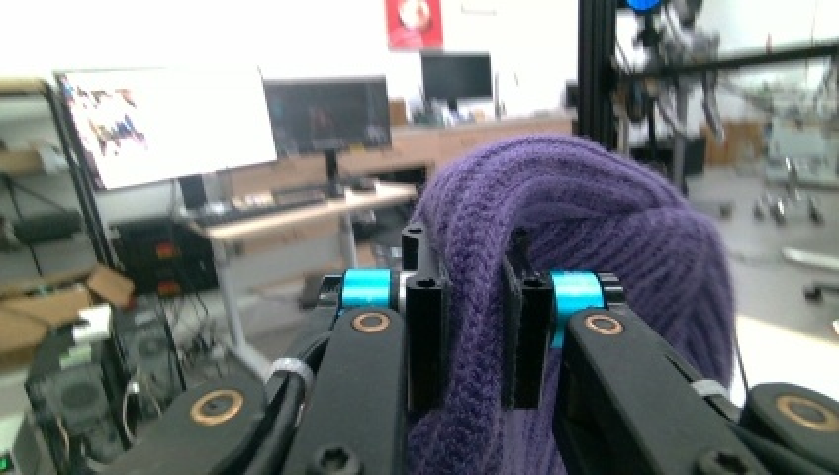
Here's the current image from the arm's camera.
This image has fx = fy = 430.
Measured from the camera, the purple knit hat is 0.107 m away.
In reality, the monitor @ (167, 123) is 0.355 m wide.
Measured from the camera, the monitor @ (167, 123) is 1.450 m away.
